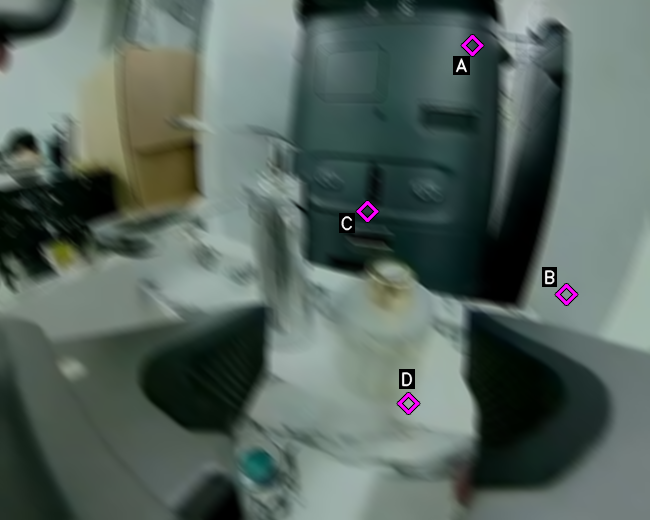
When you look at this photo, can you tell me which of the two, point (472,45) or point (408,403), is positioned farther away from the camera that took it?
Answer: point (472,45)
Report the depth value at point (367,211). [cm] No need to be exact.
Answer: 53
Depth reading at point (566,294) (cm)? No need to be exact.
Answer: 24
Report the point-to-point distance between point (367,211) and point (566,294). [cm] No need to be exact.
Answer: 41
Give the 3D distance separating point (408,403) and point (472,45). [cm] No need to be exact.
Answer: 60
